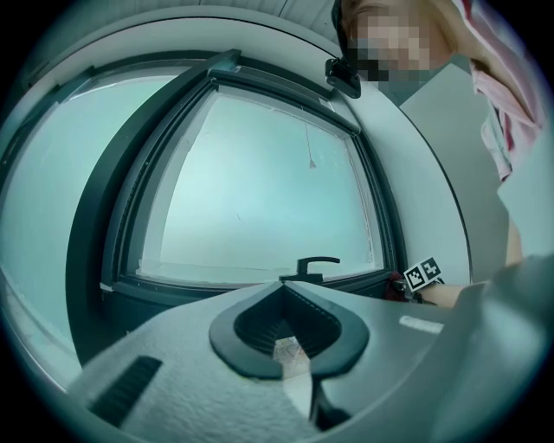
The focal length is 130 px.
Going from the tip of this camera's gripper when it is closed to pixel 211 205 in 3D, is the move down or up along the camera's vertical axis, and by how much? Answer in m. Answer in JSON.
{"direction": "up", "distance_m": 0.090}

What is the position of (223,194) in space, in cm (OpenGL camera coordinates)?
(-14.5, 6.8, -32.1)

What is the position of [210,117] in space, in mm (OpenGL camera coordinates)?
(-253, 380, -374)

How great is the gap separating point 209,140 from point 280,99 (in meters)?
0.373

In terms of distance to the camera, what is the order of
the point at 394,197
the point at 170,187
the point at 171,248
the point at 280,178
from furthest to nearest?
the point at 394,197 → the point at 280,178 → the point at 170,187 → the point at 171,248

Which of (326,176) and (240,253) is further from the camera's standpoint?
(326,176)

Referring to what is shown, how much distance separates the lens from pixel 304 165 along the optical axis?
46.5 cm

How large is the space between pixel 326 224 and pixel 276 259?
8.31 inches

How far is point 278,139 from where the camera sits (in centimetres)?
45.7

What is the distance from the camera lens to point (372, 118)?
0.572 metres

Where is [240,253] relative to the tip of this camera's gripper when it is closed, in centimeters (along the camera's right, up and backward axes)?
(-10.1, -2.4, -18.7)

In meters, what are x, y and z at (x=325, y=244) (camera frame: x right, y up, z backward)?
(0.143, -0.077, -0.398)

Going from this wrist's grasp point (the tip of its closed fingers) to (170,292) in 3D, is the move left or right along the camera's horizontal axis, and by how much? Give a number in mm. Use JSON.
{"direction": "left", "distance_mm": 197}

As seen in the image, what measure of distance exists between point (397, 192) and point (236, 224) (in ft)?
2.238

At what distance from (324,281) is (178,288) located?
31.9 centimetres

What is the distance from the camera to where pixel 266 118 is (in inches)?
18.68

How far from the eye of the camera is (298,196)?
0.410 meters

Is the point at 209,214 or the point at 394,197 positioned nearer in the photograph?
the point at 209,214

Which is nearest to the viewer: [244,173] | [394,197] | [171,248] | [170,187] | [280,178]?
[171,248]

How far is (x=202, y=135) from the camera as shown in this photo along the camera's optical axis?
0.344 metres

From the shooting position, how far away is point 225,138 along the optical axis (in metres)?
0.372

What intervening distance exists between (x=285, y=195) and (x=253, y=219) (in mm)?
128

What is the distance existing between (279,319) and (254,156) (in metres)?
0.424

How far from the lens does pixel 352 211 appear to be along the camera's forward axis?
1.653 ft

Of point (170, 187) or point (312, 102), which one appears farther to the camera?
point (312, 102)

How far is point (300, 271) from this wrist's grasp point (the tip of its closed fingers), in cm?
21.4

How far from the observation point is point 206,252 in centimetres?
26.8
